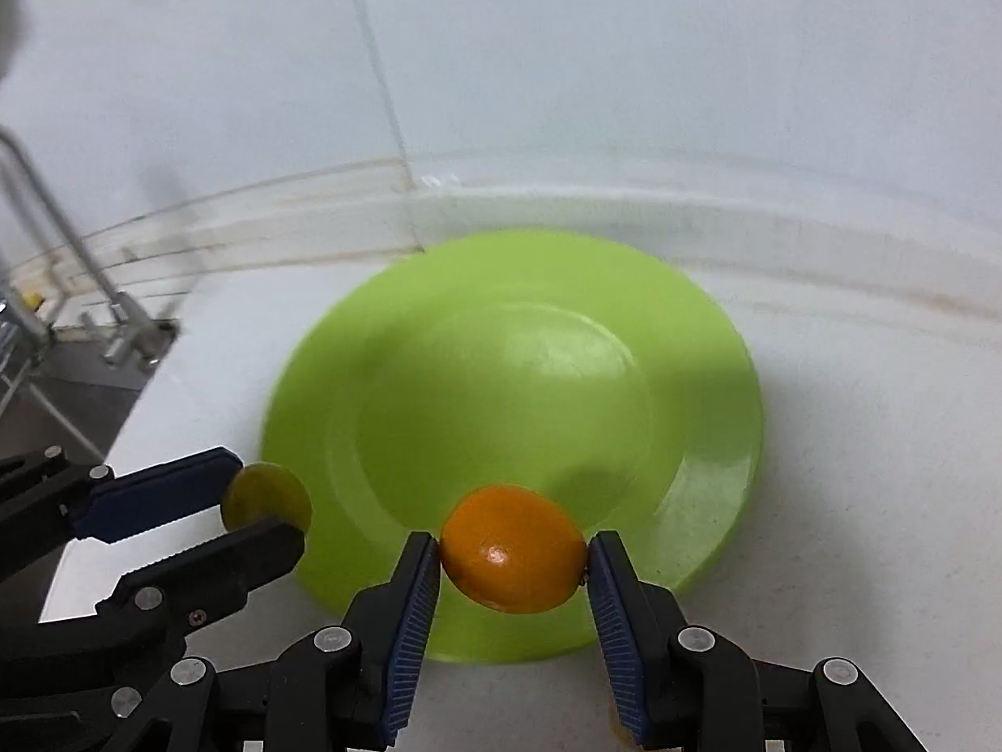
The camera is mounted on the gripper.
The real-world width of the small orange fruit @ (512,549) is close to 3 cm.
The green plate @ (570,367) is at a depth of 21 cm.
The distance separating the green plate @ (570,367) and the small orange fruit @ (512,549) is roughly 12 cm.
